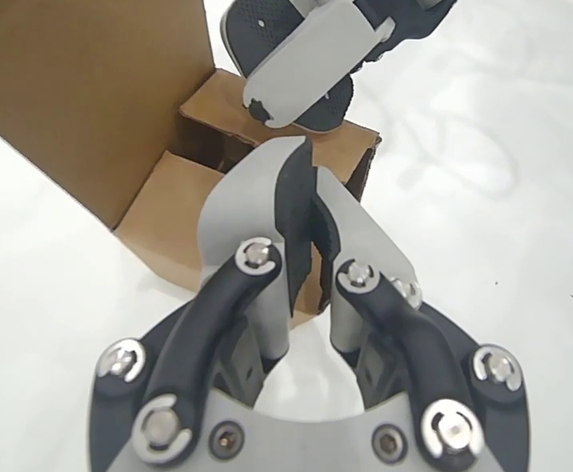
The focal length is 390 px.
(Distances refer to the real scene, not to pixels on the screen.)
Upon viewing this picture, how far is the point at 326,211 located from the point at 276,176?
0.067 ft

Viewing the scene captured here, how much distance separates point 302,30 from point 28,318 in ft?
0.65

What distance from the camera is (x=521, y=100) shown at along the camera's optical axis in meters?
0.28

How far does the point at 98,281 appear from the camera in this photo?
0.22m

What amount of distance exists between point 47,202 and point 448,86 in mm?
286

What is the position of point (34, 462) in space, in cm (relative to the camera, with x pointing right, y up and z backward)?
(-11.7, -10.5, -19.1)

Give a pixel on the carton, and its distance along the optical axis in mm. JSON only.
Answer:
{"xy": [169, 218], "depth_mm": 139}

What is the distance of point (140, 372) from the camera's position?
3.09 inches

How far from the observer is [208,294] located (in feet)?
0.27

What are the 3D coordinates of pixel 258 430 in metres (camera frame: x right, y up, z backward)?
(-0.005, -0.031, -0.067)

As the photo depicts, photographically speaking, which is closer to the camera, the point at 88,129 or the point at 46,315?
the point at 88,129

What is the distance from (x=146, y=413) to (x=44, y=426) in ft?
0.56

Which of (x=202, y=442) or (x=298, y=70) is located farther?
(x=298, y=70)

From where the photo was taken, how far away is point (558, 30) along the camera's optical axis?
30.9 cm

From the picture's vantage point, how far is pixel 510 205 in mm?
253

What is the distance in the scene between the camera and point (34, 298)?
0.21 metres

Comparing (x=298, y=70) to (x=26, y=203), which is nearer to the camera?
(x=298, y=70)

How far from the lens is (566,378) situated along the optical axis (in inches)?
8.82
